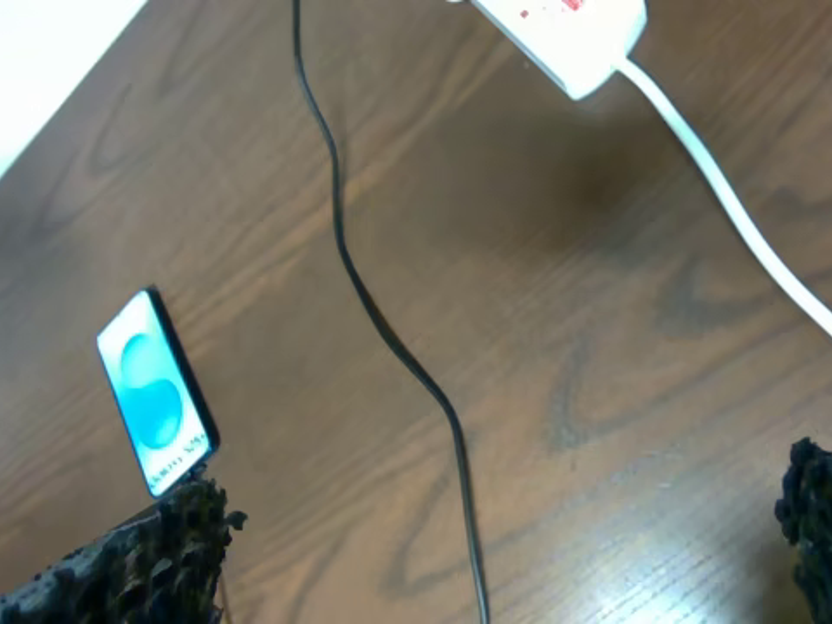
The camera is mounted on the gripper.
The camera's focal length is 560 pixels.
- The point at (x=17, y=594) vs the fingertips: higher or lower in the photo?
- lower
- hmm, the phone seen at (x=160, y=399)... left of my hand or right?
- left
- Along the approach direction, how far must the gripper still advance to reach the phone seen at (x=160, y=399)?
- 289 millimeters
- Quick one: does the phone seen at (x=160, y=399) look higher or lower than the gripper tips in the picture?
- higher
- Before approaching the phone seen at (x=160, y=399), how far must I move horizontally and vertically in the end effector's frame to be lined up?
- left by 248 millimeters, down by 170 millimeters
